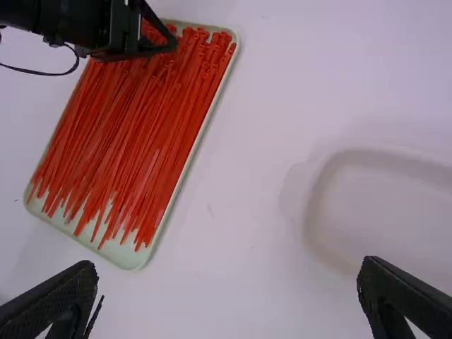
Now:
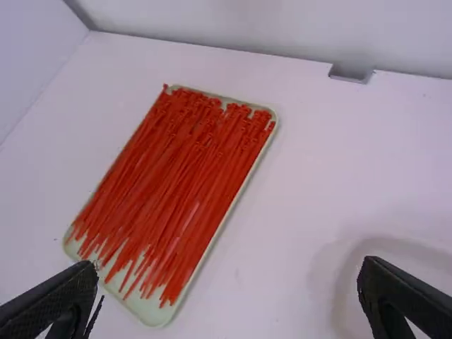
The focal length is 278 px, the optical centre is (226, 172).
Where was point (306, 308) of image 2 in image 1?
[281, 230]
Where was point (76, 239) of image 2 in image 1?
[38, 196]
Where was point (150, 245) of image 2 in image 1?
[116, 192]
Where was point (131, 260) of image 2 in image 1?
[99, 210]
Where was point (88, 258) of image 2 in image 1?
[54, 214]
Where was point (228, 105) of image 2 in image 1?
[183, 30]
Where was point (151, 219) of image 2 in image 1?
[114, 164]
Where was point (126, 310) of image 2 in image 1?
[101, 258]
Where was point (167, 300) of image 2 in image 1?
[142, 243]
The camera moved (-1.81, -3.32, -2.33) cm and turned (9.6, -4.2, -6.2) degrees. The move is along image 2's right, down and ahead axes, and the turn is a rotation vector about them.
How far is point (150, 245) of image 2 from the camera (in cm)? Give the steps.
Same point in image 1: (116, 192)
Lens distortion: small
Corrected for the turn = (116, 192) rotated by (-9.6, 4.2, 6.2) degrees = (133, 228)
Shift in x = 133 - 150 = -17 px
Pixels from centre = 133 - 226 = -93 px
Depth = (focal length * move right - pixels from centre * move ahead) / shift = (278 * (-1.81) - (-93) * (-2.33)) / (-17) = (-503.18 - 216.69) / (-17) = -719.87 / (-17) = 42.3 cm
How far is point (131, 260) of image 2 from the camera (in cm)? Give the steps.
Same point in image 1: (99, 210)
Lens distortion: small
Corrected for the turn = (99, 210) rotated by (-9.6, 4.2, 6.2) degrees = (113, 244)
Shift in x = 113 - 131 = -18 px
Pixels from centre = 113 - 226 = -113 px
Depth = (focal length * move right - pixels from centre * move ahead) / shift = (278 * (-1.81) - (-113) * (-2.33)) / (-18) = (-503.18 - 263.29) / (-18) = -766.47 / (-18) = 42.6 cm
